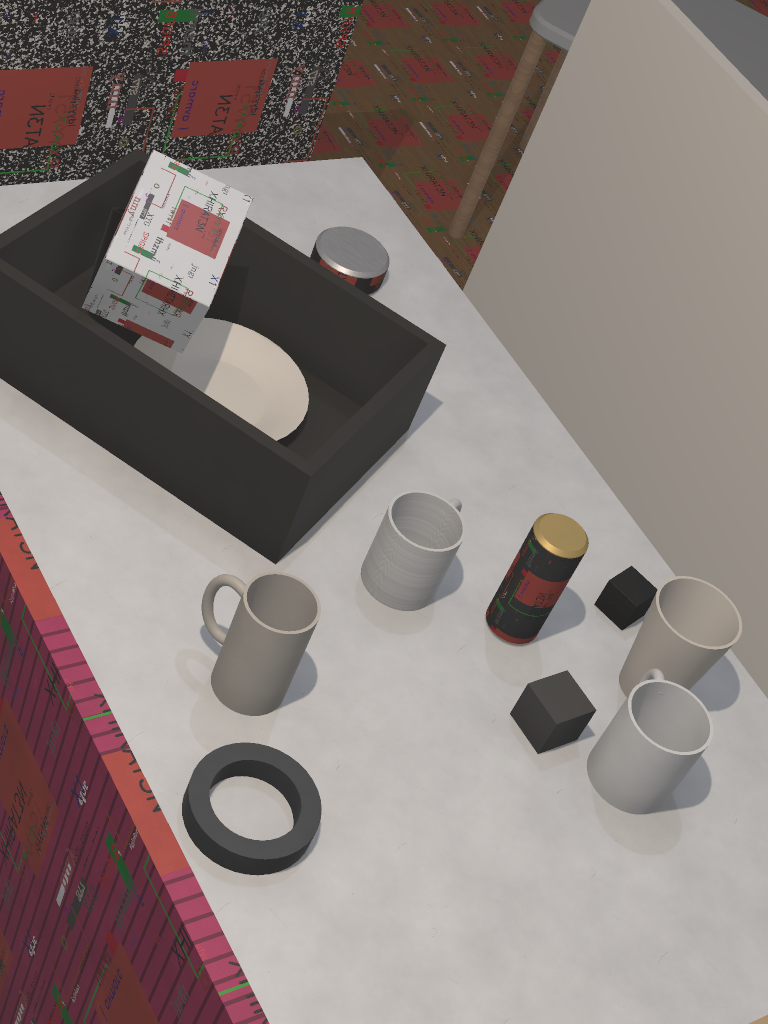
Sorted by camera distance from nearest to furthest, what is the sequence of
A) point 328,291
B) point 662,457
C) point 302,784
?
point 302,784 → point 328,291 → point 662,457

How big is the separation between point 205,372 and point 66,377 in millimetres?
175

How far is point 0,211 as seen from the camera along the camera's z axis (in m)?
1.82

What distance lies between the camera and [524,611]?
1.59 m

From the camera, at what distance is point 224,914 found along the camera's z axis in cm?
133.7

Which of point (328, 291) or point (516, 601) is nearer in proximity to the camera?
point (516, 601)

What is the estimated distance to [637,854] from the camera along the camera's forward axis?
1501 mm

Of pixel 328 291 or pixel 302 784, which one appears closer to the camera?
pixel 302 784

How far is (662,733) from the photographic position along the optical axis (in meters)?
1.56

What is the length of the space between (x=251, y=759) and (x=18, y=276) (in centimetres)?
50.2

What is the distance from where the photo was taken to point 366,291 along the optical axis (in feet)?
6.25

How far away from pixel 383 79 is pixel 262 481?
2079 mm

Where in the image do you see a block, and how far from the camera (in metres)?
(626, 597), 1.661 metres

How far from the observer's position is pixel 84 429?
163.4 cm

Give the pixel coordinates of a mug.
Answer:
(640,761)

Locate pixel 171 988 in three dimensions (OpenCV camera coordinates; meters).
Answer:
(-0.128, 0.288, 1.046)

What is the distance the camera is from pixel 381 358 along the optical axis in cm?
173.5

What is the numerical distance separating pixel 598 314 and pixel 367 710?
85.1 centimetres

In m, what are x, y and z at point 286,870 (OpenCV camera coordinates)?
(-0.078, 0.286, 1.381)
